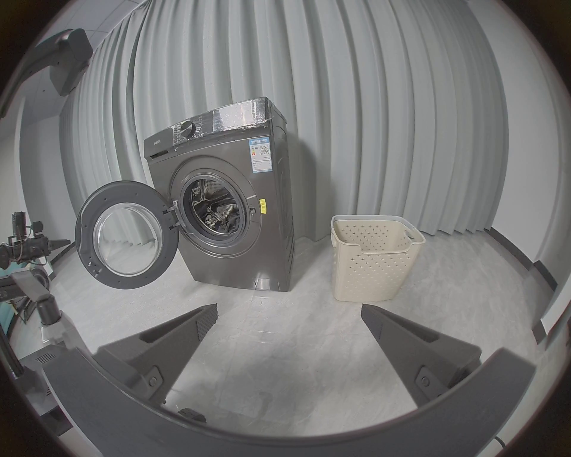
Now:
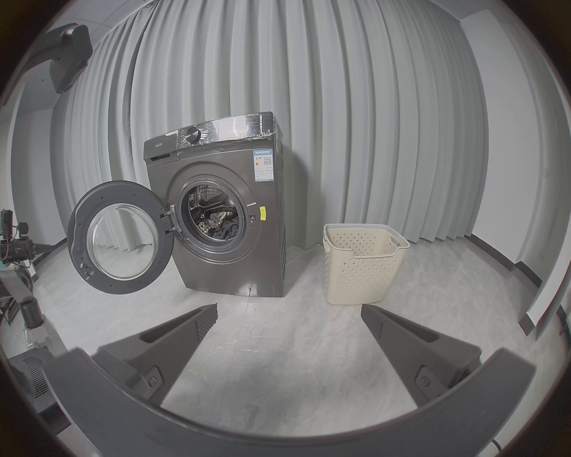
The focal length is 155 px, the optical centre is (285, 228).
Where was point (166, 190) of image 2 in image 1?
[168, 186]
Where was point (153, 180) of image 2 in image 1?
[155, 177]
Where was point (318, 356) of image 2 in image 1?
[320, 356]
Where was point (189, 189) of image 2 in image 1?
[190, 184]
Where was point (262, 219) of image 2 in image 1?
[263, 212]
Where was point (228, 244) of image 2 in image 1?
[231, 237]
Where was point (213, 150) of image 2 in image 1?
[209, 143]
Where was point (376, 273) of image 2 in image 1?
[387, 270]
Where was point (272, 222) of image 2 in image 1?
[273, 215]
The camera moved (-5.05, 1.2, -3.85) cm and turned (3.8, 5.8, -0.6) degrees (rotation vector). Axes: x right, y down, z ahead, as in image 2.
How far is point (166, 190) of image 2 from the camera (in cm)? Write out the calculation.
In image 1: (168, 186)
Lens distortion: too large to triangulate
Depth ≈ 57.0 cm
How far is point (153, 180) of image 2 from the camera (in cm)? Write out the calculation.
In image 1: (155, 177)
Lens distortion: too large to triangulate
Depth ≈ 55.1 cm
